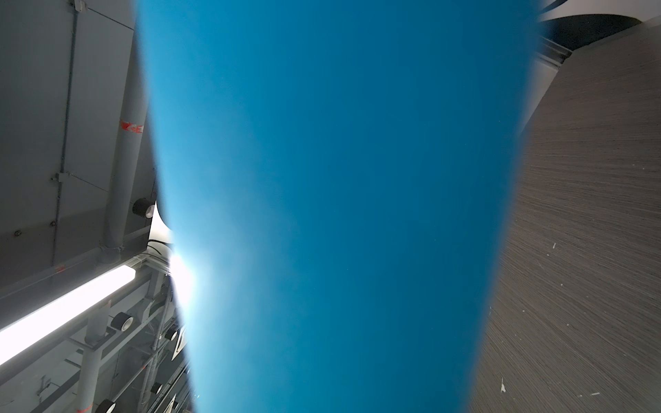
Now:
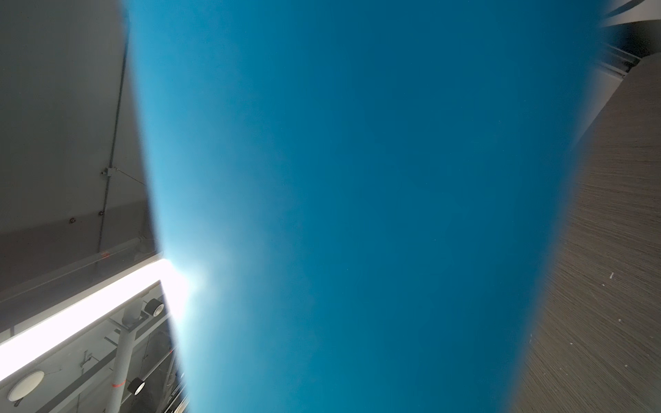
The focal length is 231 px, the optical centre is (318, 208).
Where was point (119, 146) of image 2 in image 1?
[71, 149]
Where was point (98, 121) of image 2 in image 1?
[44, 121]
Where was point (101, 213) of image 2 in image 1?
[54, 223]
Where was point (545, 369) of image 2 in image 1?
[502, 337]
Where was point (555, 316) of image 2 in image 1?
[509, 288]
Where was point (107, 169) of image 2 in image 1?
[58, 175]
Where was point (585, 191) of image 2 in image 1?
[531, 172]
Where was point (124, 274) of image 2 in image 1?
[78, 284]
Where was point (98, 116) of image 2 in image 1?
[45, 116]
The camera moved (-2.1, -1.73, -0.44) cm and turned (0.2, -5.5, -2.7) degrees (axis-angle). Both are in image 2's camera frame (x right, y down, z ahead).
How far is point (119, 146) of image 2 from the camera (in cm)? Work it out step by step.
Same point in image 1: (71, 149)
Lens distortion: small
Corrected for the turn = (71, 149) rotated by (-0.2, 5.5, 2.7) degrees = (117, 145)
Disparity in x = 117 - 119 = -2 px, too small to triangulate
Depth by eye ~ 240.0 cm
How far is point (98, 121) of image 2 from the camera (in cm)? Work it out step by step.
Same point in image 1: (44, 121)
Lens distortion: small
Corrected for the turn = (44, 121) rotated by (-0.2, 5.5, 2.7) degrees = (96, 119)
Disparity in x = 96 - 98 = -2 px, too small to triangulate
Depth by eye ~ 215.7 cm
